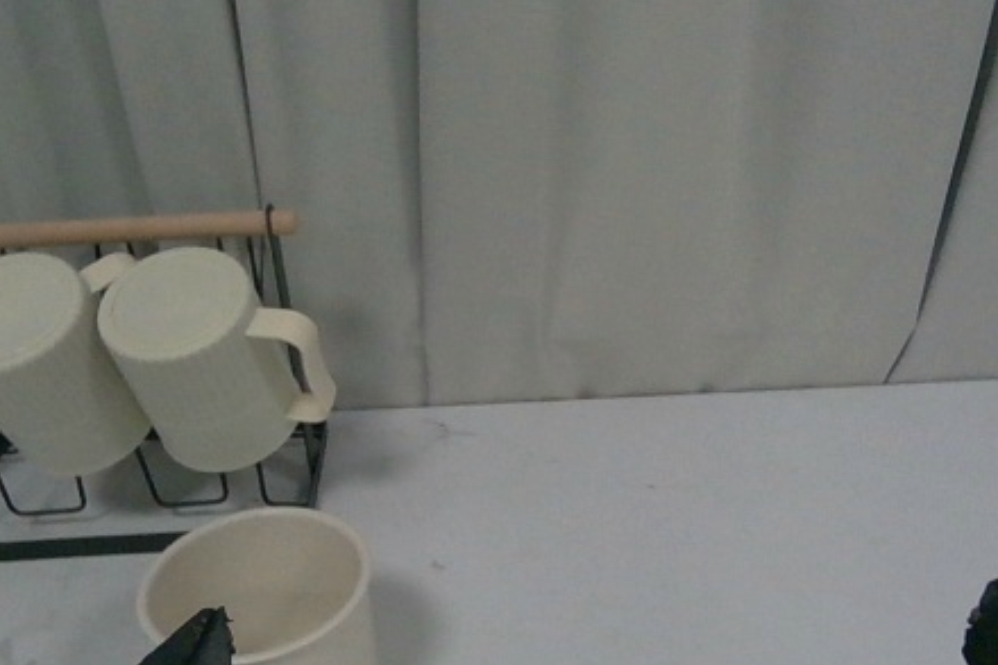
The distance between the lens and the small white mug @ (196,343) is 0.42 meters.
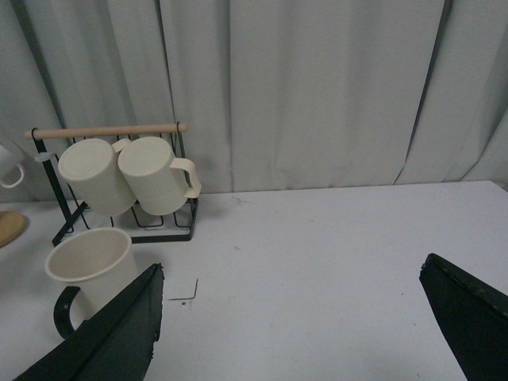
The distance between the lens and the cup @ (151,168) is 0.42 meters.
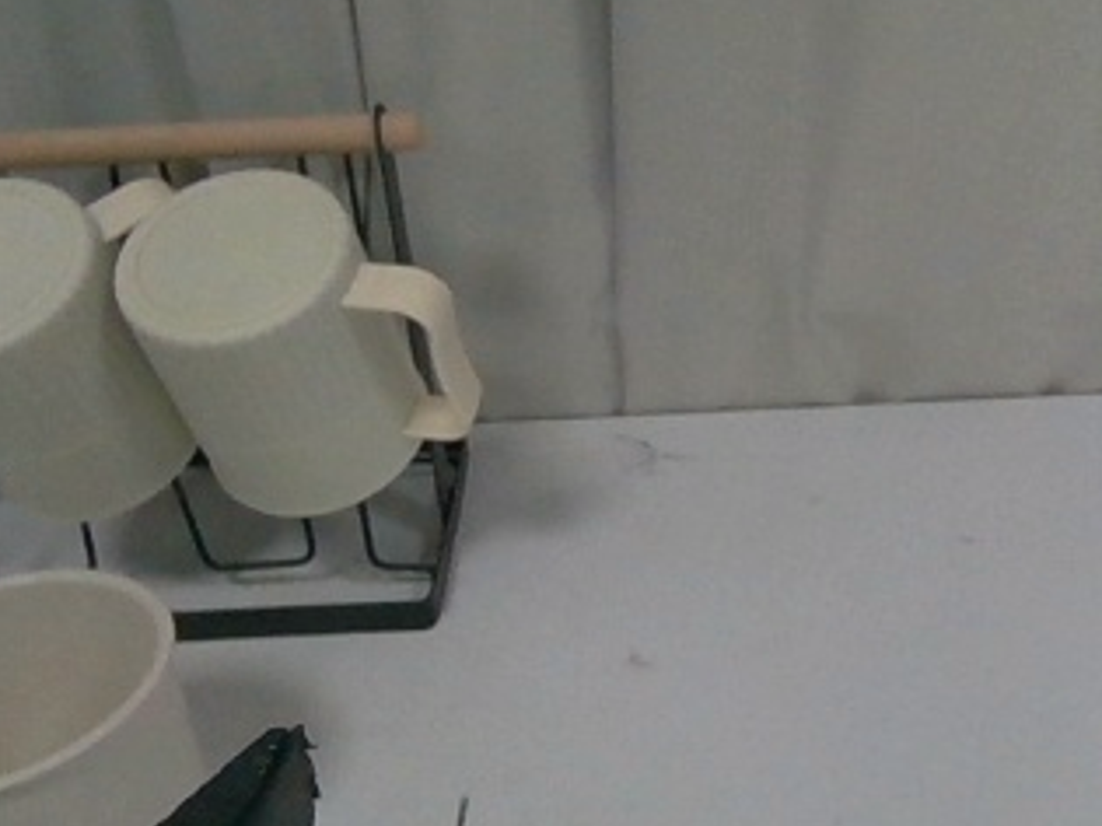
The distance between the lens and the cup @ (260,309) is 0.42 meters.
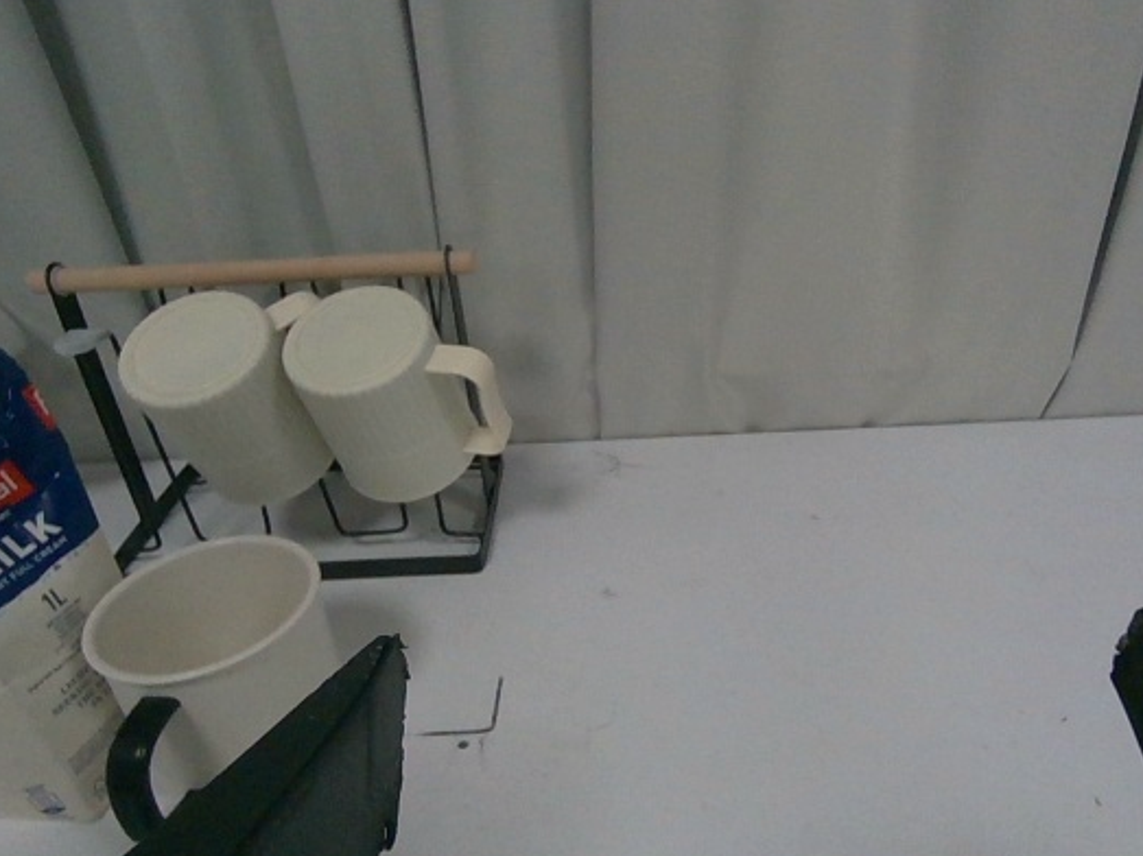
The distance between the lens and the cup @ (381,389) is 0.42 meters.
